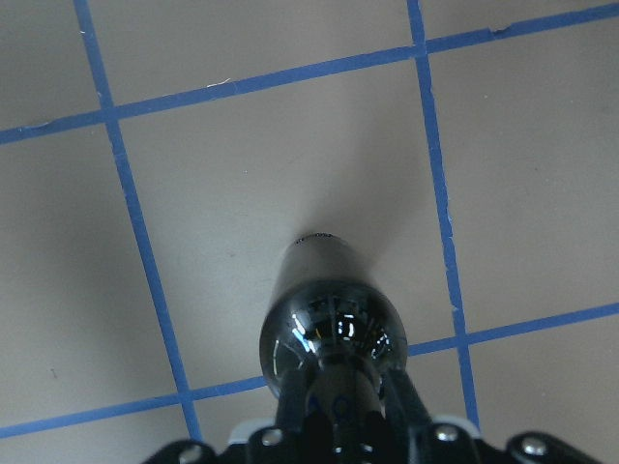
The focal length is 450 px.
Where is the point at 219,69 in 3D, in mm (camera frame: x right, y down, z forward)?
(-72, -120, 336)

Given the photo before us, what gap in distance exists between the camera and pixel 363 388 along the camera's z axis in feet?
0.54

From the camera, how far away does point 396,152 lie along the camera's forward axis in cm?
35.0

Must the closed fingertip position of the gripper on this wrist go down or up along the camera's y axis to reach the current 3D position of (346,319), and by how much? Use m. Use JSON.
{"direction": "up", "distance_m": 0.019}

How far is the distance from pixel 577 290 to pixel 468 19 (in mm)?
238

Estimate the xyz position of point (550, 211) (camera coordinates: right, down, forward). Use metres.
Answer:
(0.191, -0.015, 0.362)

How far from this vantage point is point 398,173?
353mm

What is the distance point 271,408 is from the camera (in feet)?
1.27

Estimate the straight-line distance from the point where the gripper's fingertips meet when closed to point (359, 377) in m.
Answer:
0.01

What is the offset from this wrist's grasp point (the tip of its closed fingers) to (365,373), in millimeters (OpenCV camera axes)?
(9, -3, 17)

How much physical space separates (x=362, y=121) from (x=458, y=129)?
7.6 centimetres

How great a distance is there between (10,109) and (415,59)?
1.015 ft

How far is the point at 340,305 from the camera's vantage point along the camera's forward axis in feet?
0.68

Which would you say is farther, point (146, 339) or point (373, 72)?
point (146, 339)

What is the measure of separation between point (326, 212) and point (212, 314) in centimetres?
12.7

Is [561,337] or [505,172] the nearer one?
[505,172]

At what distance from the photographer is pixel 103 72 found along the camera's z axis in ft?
1.09

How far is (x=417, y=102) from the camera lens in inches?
13.55

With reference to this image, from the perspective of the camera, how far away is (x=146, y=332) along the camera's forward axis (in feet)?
1.22

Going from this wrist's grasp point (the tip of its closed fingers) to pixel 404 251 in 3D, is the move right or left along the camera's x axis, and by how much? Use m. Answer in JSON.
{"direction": "right", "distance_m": 0.062}

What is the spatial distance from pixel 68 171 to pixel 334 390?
0.29 metres

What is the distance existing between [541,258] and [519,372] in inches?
4.02

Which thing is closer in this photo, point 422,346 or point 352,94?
point 352,94

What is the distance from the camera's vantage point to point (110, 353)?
0.37 meters

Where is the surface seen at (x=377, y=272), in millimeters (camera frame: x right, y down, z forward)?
(51, 35, 367)
